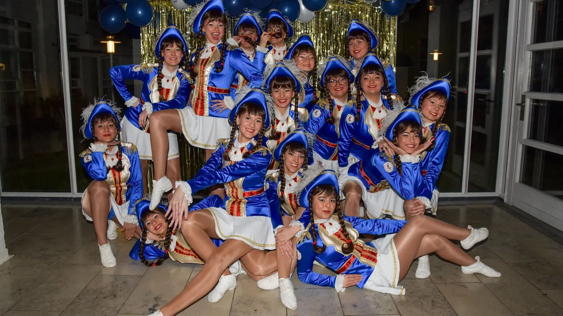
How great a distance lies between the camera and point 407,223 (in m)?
3.05

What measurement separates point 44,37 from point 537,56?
16.0 feet

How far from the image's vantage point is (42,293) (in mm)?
3086

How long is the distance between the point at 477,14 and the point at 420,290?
316 cm

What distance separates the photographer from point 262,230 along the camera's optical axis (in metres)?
3.13

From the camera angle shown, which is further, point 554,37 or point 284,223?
point 554,37

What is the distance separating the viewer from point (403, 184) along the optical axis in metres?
3.36

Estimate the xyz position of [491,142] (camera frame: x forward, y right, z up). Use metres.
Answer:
(5.17, 2.23, 0.16)

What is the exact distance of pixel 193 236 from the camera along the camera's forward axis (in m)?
3.01

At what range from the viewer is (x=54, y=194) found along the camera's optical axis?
17.3 ft

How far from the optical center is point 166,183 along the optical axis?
11.1 ft

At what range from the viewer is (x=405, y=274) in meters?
3.21

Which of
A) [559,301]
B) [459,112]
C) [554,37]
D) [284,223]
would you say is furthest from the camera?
[459,112]

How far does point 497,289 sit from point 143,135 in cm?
290

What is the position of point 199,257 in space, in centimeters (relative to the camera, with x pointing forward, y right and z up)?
(336, -56, -69)

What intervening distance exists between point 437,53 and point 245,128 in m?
2.73

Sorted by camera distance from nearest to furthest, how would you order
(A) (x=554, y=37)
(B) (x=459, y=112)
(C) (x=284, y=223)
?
(C) (x=284, y=223) → (A) (x=554, y=37) → (B) (x=459, y=112)

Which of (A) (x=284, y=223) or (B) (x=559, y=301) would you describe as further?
(A) (x=284, y=223)

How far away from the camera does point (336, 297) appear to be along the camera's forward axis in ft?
9.95

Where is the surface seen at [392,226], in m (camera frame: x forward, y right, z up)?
(3.11, 0.71, -0.44)

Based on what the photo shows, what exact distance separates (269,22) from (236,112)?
4.00 ft

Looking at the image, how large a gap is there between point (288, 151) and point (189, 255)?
3.35 ft

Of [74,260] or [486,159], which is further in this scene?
[486,159]
